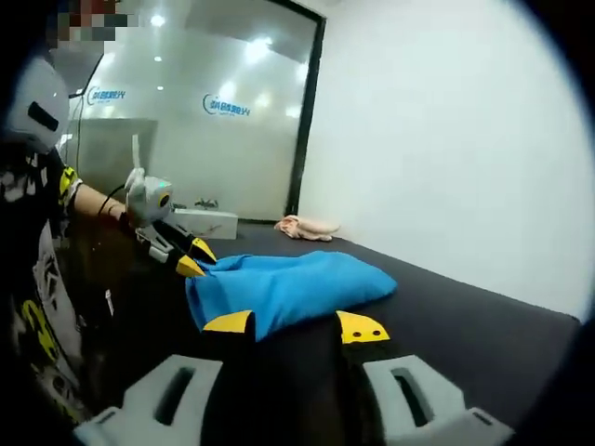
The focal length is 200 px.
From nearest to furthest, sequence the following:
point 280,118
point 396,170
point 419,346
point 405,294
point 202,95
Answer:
point 419,346 → point 405,294 → point 396,170 → point 202,95 → point 280,118

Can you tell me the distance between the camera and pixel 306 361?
149 mm

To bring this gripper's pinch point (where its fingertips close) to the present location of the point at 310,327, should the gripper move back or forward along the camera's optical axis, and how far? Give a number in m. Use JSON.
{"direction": "forward", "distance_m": 0.079}

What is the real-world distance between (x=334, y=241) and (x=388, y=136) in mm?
442

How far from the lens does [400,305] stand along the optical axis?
0.893 ft

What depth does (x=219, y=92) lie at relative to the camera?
724 millimetres

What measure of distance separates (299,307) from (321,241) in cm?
49.9

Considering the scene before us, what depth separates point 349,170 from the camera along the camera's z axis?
768 mm

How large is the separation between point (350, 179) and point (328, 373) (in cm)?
72.3

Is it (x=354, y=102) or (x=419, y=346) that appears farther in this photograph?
(x=354, y=102)

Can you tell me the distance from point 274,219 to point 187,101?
76.8 centimetres

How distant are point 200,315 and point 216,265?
5.39 inches

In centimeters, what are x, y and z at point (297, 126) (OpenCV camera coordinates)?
(0.1, -53.5, 99.7)

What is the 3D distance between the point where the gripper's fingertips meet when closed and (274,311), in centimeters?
7.8

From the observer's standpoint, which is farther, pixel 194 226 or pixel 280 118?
pixel 280 118

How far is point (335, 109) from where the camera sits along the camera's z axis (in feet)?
2.71

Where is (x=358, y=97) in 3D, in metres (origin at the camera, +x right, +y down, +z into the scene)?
(0.271, -0.556, 0.704)

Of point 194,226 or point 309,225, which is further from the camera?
point 309,225

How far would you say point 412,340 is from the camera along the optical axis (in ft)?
0.58

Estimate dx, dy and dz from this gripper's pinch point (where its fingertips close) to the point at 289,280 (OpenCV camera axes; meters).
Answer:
(-0.021, 0.018, 0.115)

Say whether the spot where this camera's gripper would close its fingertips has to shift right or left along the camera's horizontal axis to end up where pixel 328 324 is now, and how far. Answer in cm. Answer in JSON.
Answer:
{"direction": "right", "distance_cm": 2.8}

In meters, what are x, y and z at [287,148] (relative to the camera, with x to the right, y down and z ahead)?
(-0.049, -0.403, 1.000)

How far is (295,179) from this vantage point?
1042 millimetres

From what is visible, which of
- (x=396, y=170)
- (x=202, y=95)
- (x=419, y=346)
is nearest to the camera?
(x=419, y=346)

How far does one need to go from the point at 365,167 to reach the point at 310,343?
2.194 ft

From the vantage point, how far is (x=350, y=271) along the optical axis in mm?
313

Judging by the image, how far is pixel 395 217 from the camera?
0.59m
